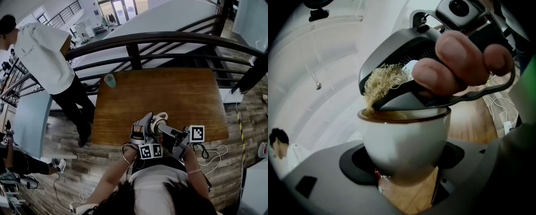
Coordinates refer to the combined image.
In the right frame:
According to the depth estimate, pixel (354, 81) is 2.70 metres from the camera.
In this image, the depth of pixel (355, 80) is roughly 2.69 metres.
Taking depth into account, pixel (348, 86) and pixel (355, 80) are 0.46 metres apart.
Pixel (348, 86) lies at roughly 2.52 metres from the camera.
